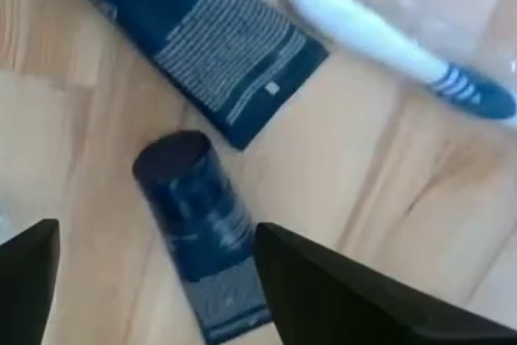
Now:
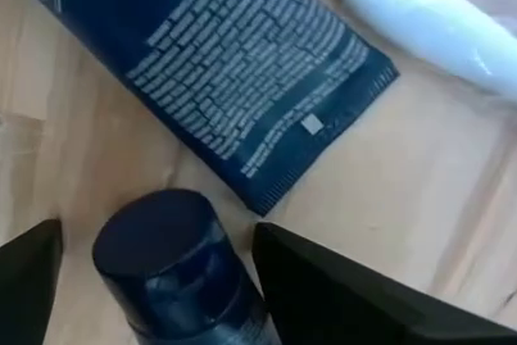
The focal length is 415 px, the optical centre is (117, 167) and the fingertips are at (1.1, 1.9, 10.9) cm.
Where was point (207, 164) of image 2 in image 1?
[203, 115]
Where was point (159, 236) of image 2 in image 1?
[173, 157]
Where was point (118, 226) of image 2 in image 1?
[150, 153]
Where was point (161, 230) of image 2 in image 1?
[174, 154]
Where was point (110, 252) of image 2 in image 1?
[143, 168]
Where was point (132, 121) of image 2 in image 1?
[154, 87]
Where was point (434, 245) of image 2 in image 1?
[359, 167]
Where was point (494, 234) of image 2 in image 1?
[398, 161]
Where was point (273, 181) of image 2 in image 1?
[248, 126]
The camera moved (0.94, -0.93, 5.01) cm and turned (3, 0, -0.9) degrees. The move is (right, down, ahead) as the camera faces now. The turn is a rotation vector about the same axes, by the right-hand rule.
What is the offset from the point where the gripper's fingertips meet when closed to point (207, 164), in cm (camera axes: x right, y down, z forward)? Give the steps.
In image 1: (203, 115)
Lens distortion: small
With the camera's turn undone = (203, 115) rotated by (-3, 0, 0.9) degrees = (203, 138)
Disparity in y = 138 − 164 = -26 px
Pixels from centre = 138 − 167 = -29 px
Depth = (focal length × move down − pixels from centre × move ahead) / disparity = (415 × (-0.93) − (-29) × 5.01) / (-26) = (-385.95 − (-145.29)) / (-26) = -240.66 / (-26) = 9.3 cm
Right of the camera = (x − centre x) × depth / focal length = (207 − 117) × 9.3 / 415 = 2.0 cm
Down from the camera = (y − centre y) × depth / focal length = (164 − 167) × 9.3 / 415 = -0.1 cm
Offset = (right, down, depth) − fingertips = (2.0, -0.1, 9.3) − (1.1, 1.9, 10.9) = (0.9, -2.0, -1.6) cm
Between the fingers? no
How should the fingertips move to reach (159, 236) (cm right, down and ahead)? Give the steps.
In image 1: (173, 157)
Lens distortion: small
With the camera's turn undone = (173, 157) rotated by (-3, 0, 0.9) degrees = (173, 180)
Disparity in y = 180 − 236 = -56 px
Pixels from centre = 180 − 167 = 13 px
Depth = (focal length × move down − pixels from centre × move ahead) / disparity = (415 × (-0.93) − 13 × 5.01) / (-56) = (-385.95 − 65.13) / (-56) = -451.08 / (-56) = 8.1 cm
Right of the camera = (x − centre x) × depth / focal length = (159 − 117) × 8.1 / 415 = 0.8 cm
Down from the camera = (y − centre y) × depth / focal length = (236 − 167) × 8.1 / 415 = 1.3 cm
Offset = (right, down, depth) − fingertips = (0.8, 1.3, 8.1) − (1.1, 1.9, 10.9) = (-0.3, -0.6, -2.8) cm
Between the fingers? maybe
